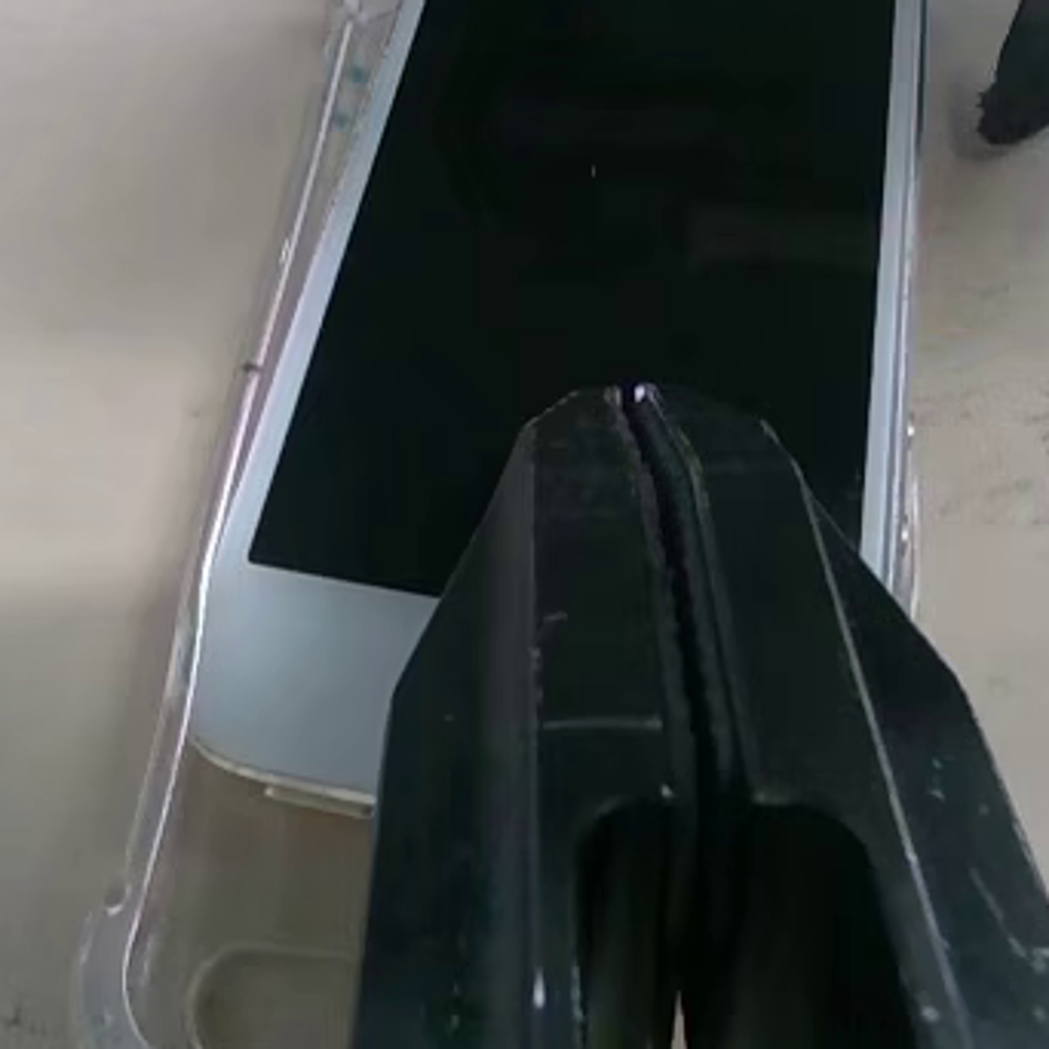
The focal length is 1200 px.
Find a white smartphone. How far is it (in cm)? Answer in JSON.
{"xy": [725, 26], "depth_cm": 13.1}
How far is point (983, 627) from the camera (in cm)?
10.2
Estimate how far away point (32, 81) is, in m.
0.135
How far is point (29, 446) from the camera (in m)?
0.109
